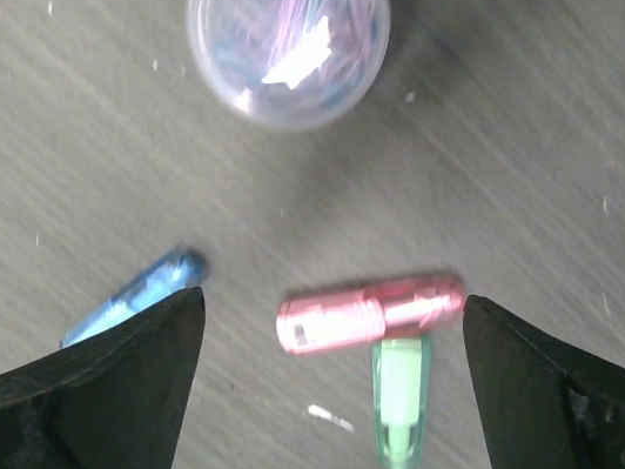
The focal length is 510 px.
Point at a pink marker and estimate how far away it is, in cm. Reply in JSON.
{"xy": [390, 309], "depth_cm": 22.7}
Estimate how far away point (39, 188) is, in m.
0.23
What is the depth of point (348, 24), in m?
0.15
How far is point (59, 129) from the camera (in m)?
0.22
